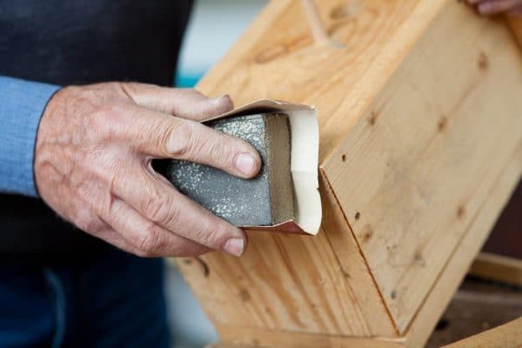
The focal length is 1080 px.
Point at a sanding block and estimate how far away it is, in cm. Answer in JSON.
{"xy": [276, 173], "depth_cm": 73.9}
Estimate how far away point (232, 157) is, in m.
0.72
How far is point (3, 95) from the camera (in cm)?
85.1
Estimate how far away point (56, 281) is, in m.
1.05
